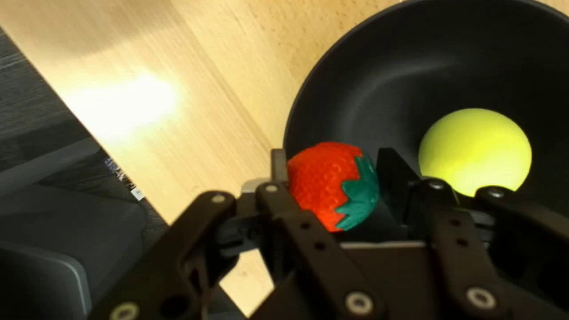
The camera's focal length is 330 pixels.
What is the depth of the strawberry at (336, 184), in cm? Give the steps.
Physical span ≈ 4.2 cm
Endpoints: (309, 147), (363, 220)
Apparent span = √((363 - 309)² + (220 - 147)²) = 91 px
Depth = focal length · physical span / apparent span = 330 · 4.2 / 91 = 15.2 cm
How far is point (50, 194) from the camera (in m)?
1.140
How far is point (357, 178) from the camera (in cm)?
14.6
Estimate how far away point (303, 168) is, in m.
0.150
